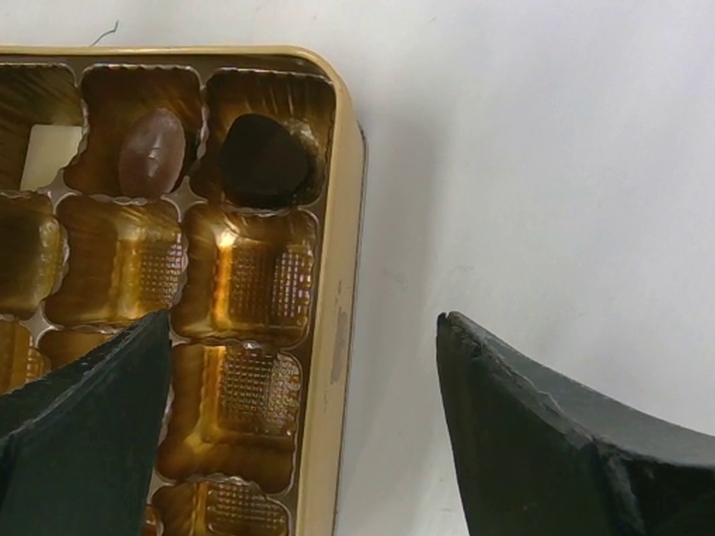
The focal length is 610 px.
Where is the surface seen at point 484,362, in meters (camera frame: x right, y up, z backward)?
(0.022, -0.017, -0.110)

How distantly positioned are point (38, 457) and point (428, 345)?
0.167 meters

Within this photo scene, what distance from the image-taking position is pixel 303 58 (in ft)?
0.589

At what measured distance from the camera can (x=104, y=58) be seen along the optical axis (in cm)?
18.7

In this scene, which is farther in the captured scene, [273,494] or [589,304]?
[589,304]

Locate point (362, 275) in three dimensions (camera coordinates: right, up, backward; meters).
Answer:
(0.001, -0.003, -0.230)

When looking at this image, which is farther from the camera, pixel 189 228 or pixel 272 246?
pixel 272 246

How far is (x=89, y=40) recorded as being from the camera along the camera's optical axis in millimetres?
250

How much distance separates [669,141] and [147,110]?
0.184 meters

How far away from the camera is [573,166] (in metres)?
0.223

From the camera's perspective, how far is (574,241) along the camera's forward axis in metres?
0.222

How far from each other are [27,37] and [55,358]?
0.153 meters

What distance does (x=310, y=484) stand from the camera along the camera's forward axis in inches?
7.02

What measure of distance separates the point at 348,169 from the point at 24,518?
0.146m

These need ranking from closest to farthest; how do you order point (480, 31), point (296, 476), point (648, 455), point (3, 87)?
point (648, 455) → point (296, 476) → point (3, 87) → point (480, 31)

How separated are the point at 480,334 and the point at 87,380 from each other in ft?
0.246

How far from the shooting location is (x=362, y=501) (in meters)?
0.226

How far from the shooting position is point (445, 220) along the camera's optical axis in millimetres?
228

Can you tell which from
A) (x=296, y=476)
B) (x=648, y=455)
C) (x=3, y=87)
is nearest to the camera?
(x=648, y=455)

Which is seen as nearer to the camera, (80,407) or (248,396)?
(80,407)

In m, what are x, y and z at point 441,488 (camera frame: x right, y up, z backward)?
(0.029, -0.079, -0.223)

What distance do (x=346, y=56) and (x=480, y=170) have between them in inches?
2.69

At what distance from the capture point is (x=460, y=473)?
0.127 m
